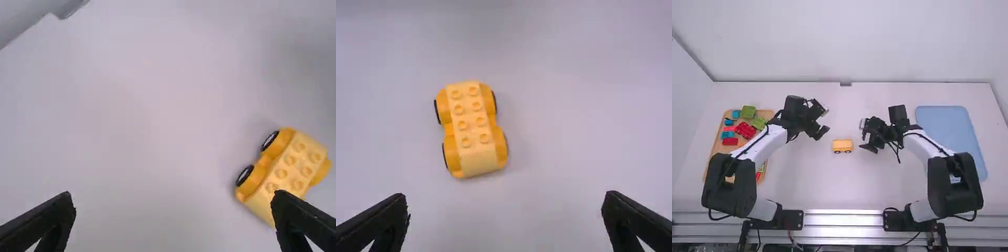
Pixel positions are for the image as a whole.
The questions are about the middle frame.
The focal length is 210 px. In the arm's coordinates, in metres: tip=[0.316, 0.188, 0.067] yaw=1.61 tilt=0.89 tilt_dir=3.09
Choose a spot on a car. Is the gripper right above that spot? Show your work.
Car: at (470, 123)
Where the gripper would land: (493, 213)
Error right in the picture ≈ -0.025 m
Error up in the picture ≈ 0.071 m
Picture right, in the arm's axes = (cos(yaw), sin(yaw)) = (cos(1.61), sin(1.61)) = (-0.039, 0.999)
Picture up, in the arm's axes = (-sin(yaw), cos(yaw)) = (-0.999, -0.039)
Move = error right × picture right + error up × picture up = -0.025 × (-0.039, 0.999) + 0.071 × (-0.999, -0.039) = (-0.070, -0.028) m
Target = tip + move = (0.316, 0.188) + (-0.070, -0.028) = (0.246, 0.160) m
Length of the move = √((-0.070)² + (-0.028)²) = 0.075 m
Lined up (within 0.02 m)? 0.075 ≥ 0.02, so no
